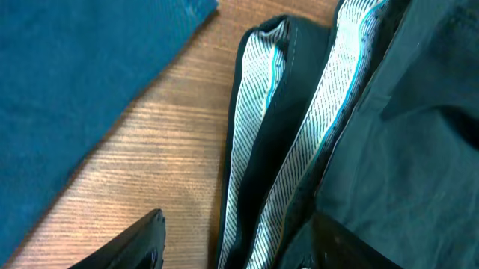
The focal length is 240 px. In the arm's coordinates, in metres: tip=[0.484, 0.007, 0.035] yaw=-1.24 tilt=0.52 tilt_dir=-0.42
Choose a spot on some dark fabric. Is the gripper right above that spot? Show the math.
Dark fabric: pixel (87, 48)
Going straight down, the gripper lands at: (207, 186)
Error right in the picture ≈ -0.056 m
Error up in the picture ≈ 0.069 m
Picture right, in the arm's axes = (cos(yaw), sin(yaw)) = (cos(-1.24), sin(-1.24)) = (0.325, -0.946)
Picture up, in the arm's axes = (-sin(yaw), cos(yaw)) = (0.946, 0.325)
Move = error right × picture right + error up × picture up = -0.056 × (0.325, -0.946) + 0.069 × (0.946, 0.325) = (0.047, 0.075) m
Goal = tip + move = (0.484, 0.007) + (0.047, 0.075) = (0.531, 0.082) m
Distance to move = √(0.047² + 0.075²) = 0.089 m
Lined up (within 0.02 m)? 0.089 ≥ 0.02, so no
